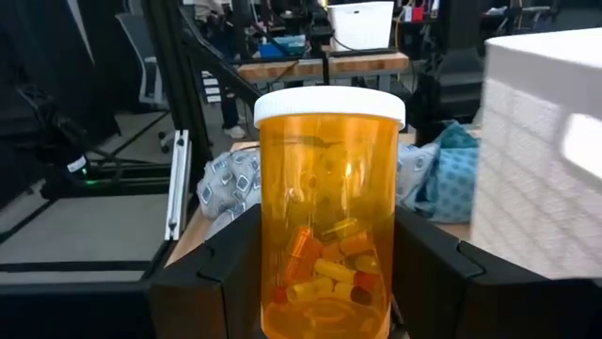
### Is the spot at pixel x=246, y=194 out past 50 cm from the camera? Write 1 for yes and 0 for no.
0

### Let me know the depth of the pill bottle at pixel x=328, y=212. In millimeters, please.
81 mm.

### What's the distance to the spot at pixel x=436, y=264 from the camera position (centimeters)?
6.7 cm.

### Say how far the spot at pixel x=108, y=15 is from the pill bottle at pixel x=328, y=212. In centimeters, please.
369.5 cm.

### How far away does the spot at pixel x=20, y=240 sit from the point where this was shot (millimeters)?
1772 mm.

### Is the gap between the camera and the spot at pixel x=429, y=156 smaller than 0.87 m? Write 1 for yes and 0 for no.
1

